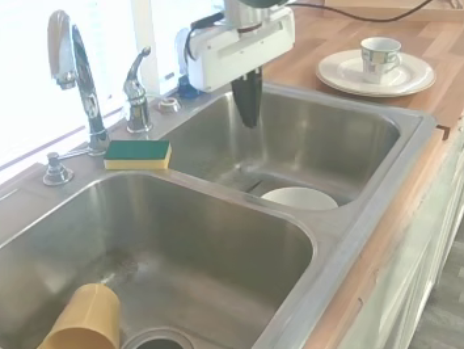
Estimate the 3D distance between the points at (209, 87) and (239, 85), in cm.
7.5
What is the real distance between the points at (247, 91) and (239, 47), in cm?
7.4
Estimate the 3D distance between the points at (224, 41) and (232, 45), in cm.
2.0
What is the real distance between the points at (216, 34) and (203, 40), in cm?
2.2
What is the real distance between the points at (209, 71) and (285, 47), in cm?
16.2
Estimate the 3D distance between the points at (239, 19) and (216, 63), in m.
0.07
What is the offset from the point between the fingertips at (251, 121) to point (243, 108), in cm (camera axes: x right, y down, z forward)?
-1.3, -1.8, -2.5
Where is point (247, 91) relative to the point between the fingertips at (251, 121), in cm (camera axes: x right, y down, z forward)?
-0.8, -4.1, -4.7
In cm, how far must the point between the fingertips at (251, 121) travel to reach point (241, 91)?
6.8
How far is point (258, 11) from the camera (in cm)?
70.7
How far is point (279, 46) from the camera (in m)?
0.80
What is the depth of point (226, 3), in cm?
69.4
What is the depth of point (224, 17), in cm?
70.7
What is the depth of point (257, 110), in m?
0.83
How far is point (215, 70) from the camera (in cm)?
72.1
